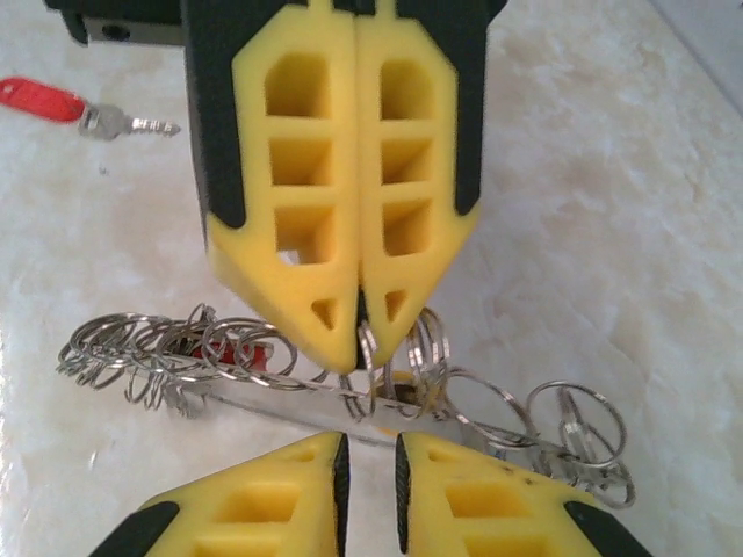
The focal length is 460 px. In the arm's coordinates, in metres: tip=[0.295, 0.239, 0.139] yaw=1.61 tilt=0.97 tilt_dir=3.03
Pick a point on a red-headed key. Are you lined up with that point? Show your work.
Red-headed key: at (21, 93)
Going straight down, the gripper lands at: (309, 497)
Offset right in the picture: about -0.178 m
Offset up in the picture: about 0.206 m
Picture right, in the arm's axes = (cos(yaw), sin(yaw)) = (cos(1.61), sin(1.61)) = (-0.039, 0.999)
Picture up, in the arm's axes = (-sin(yaw), cos(yaw)) = (-0.999, -0.039)
Move = offset right * picture right + offset up * picture up = -0.178 * (-0.039, 0.999) + 0.206 * (-0.999, -0.039) = (-0.199, -0.186) m
Target = tip + move = (0.295, 0.239) + (-0.199, -0.186) = (0.096, 0.053) m
Length of the move = sqrt((-0.199)^2 + (-0.186)^2) = 0.272 m
Lined up (within 0.02 m)? 0.272 >= 0.02, so no
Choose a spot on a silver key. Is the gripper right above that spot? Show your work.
Silver key: at (105, 122)
Going straight down, the gripper lands at: (309, 497)
Offset right in the picture: about -0.132 m
Offset up in the picture: about 0.196 m
Picture right, in the arm's axes = (cos(yaw), sin(yaw)) = (cos(1.61), sin(1.61)) = (-0.039, 0.999)
Picture up, in the arm's axes = (-sin(yaw), cos(yaw)) = (-0.999, -0.039)
Move = offset right * picture right + offset up * picture up = -0.132 * (-0.039, 0.999) + 0.196 * (-0.999, -0.039) = (-0.191, -0.140) m
Target = tip + move = (0.295, 0.239) + (-0.191, -0.140) = (0.104, 0.099) m
Length of the move = sqrt((-0.191)^2 + (-0.140)^2) = 0.237 m
Lined up (within 0.02 m)? 0.237 >= 0.02, so no
